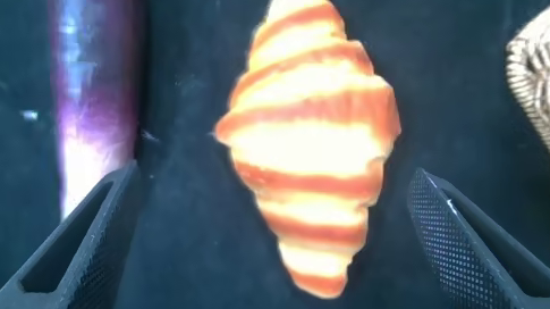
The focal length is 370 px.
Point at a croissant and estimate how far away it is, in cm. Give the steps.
Position in the image: (309, 128)
Opposite edges: (229, 105), (382, 169)
Apparent span = √((382 − 229)² + (169 − 105)²) = 166 px
True span ≈ 7.5 cm
Distance = focal length × true span ÷ apparent span = 370 × 7.5 ÷ 166 = 16.7 cm
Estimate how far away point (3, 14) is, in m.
0.20
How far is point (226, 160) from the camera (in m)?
0.20
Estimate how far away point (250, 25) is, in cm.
19.1
